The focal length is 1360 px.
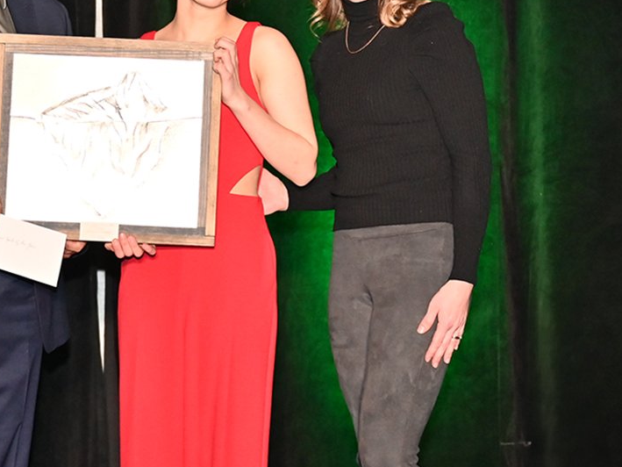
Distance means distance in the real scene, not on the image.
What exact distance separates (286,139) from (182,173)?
0.23 metres

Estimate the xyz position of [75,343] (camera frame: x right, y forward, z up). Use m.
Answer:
(-0.62, 3.56, -0.29)

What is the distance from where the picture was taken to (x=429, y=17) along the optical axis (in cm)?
278

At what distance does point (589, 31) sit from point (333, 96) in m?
1.16

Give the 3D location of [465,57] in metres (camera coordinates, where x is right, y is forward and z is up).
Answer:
(0.31, 2.77, 0.35)

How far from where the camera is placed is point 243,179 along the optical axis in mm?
2764

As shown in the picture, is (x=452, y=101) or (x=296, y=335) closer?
(x=452, y=101)

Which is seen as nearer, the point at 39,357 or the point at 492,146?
the point at 39,357

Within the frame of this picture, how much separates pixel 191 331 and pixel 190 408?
159 mm

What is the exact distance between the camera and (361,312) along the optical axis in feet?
9.20

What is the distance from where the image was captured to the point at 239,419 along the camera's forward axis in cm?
272

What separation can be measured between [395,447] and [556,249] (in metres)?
1.15

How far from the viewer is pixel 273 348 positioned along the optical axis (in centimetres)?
274

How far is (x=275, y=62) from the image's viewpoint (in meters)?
2.76

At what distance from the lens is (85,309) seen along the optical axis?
3555 millimetres

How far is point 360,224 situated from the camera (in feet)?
9.16

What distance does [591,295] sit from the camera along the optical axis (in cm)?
373

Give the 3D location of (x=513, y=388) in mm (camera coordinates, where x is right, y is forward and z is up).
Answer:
(539, 3703, -416)

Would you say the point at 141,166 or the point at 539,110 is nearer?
the point at 141,166

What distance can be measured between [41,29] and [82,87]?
438 millimetres

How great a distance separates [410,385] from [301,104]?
0.61 metres
